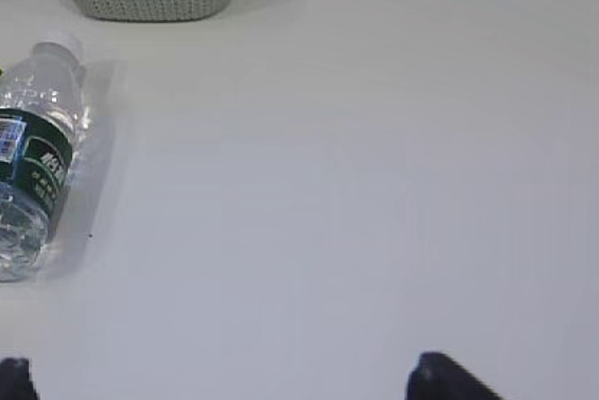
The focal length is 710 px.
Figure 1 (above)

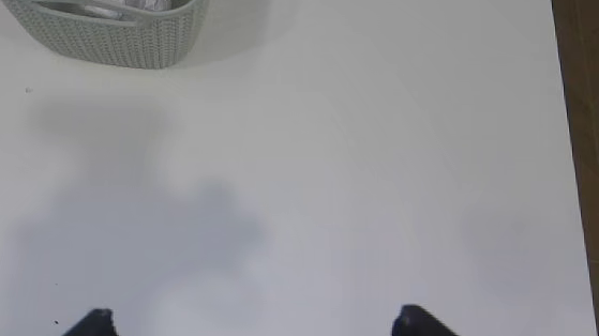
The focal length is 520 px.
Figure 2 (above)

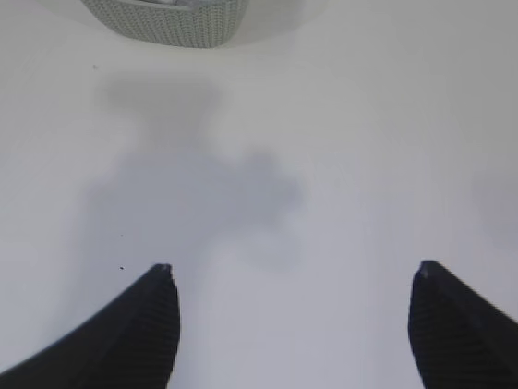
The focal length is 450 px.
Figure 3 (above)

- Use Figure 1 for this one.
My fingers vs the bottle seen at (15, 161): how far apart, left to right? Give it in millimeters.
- 104 mm to the left
